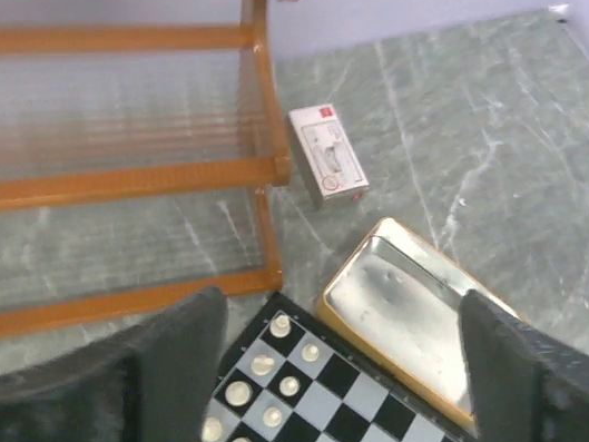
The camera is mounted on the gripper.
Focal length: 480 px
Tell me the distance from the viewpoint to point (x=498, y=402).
Close to 10.0 cm.
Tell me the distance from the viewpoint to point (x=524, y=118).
Close to 62.4 cm.
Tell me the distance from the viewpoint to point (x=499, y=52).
Close to 67.1 cm.
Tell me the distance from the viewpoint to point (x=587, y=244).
Close to 55.0 cm.
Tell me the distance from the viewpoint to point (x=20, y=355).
Close to 43.2 cm.
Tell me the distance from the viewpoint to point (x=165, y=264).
Close to 47.9 cm.
